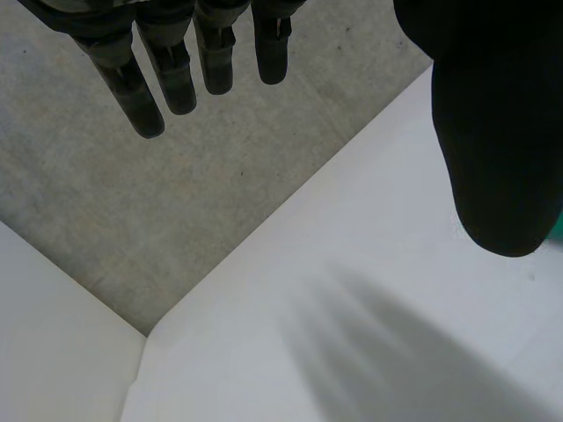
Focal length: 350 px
What depth does the camera see the point at (257,233) at? Roughly is fine.

Roughly 67 cm from the viewpoint.

Can you see whether the point at (209,298) or the point at (257,198) is farther from the camera?

That's the point at (257,198).

The point at (276,213) further away than the point at (136,403)? Reply YES or NO.

YES

what's the real distance the point at (209,298) to the point at (276,213)
Roughly is fine.

21 cm or so.

Which object lies further away from the lens, the point at (22,268) or the point at (69,278)?

The point at (69,278).

Distance of the point at (257,198) relative to the point at (136,403)? Roughly is fine.

The distance is about 40 cm.

